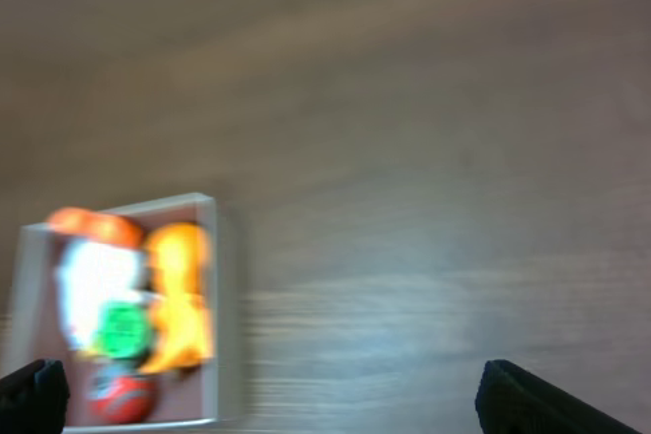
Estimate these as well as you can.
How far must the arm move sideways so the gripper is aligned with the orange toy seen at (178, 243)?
left by 9 centimetres

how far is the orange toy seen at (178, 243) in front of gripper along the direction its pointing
31 centimetres

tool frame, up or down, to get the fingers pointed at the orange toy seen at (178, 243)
down

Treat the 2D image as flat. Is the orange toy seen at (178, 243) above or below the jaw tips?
above

